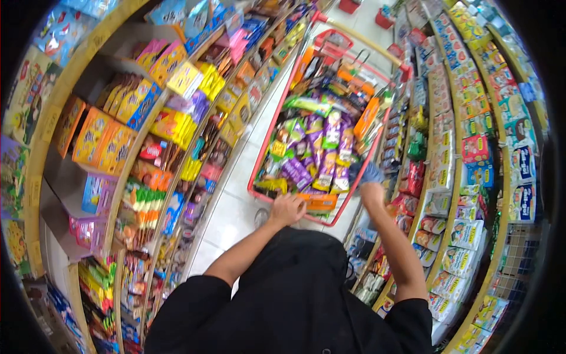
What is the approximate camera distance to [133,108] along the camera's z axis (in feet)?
0.93

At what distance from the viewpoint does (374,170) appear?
572mm

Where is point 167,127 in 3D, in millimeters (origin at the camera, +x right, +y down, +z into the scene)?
(-315, -142, 440)

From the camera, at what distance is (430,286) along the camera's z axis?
45.0 centimetres

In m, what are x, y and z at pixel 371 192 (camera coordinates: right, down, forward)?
(0.258, 0.041, 0.450)

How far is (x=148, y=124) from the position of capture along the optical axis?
33.2 cm

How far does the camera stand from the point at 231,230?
123.4 centimetres

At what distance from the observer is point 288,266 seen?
38.0cm

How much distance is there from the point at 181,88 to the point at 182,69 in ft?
0.17

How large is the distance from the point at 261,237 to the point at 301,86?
1.731 ft

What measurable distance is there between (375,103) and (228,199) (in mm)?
1070

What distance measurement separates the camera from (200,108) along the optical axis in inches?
19.53

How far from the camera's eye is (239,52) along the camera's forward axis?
1.689 feet

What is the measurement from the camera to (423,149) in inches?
36.31

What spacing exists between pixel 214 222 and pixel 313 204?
2.822ft

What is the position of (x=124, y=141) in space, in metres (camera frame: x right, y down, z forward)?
(-0.322, -0.076, 0.278)
